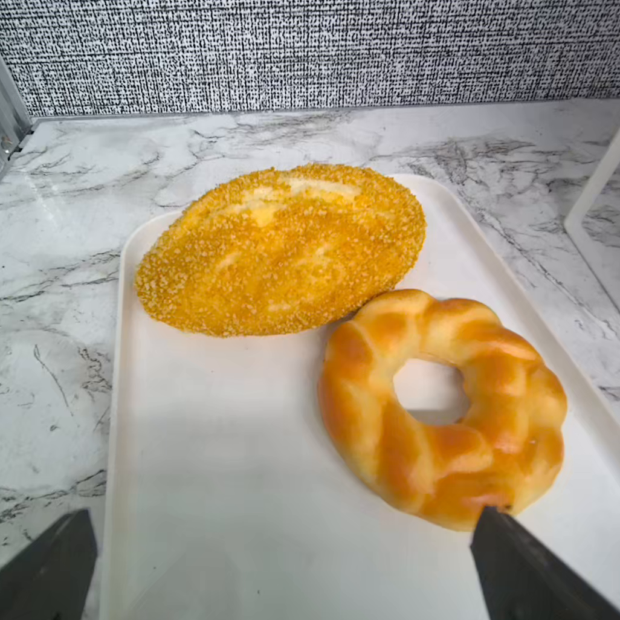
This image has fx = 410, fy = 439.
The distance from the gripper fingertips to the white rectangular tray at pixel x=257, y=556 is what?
73 millimetres
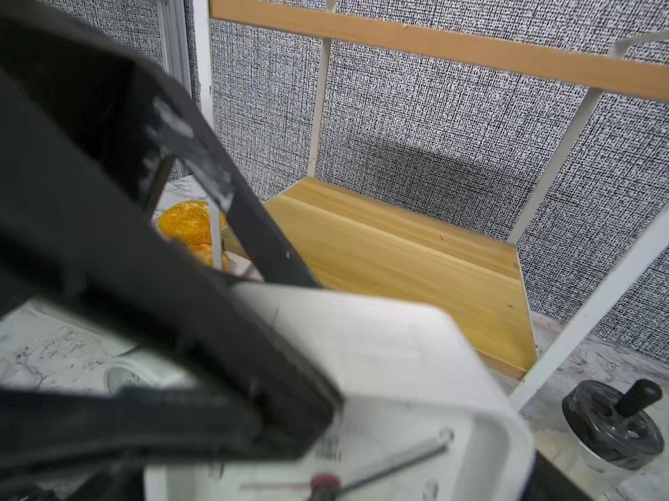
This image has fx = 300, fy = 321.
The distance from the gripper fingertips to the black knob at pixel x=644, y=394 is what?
301 millimetres
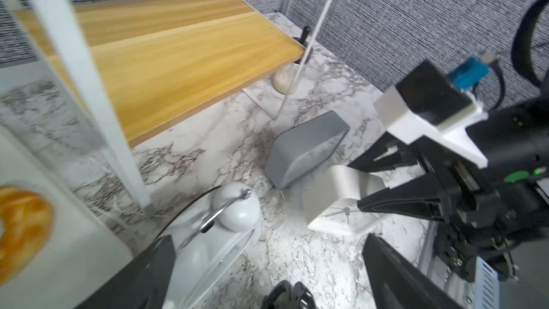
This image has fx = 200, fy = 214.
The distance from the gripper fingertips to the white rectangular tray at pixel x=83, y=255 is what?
262 millimetres
